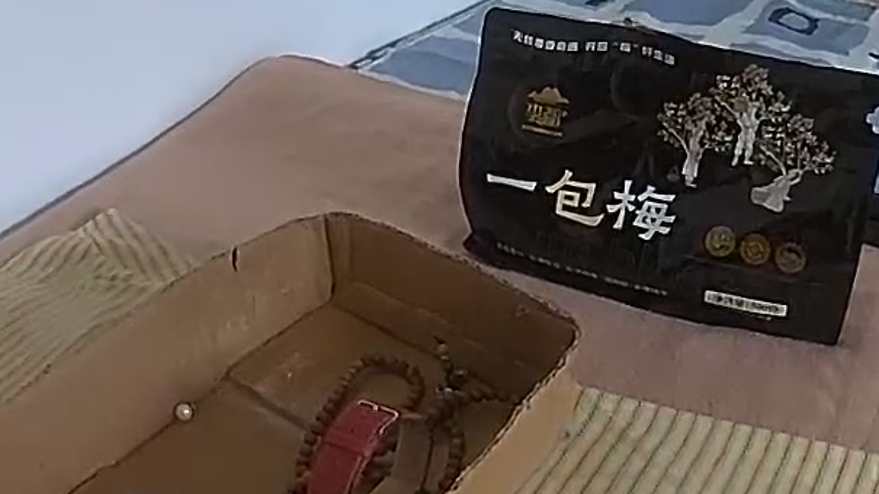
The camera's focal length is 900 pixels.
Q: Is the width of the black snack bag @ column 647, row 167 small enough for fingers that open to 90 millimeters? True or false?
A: False
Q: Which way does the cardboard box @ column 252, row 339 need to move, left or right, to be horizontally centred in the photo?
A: Right
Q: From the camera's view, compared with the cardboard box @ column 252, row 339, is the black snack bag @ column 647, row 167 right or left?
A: Right
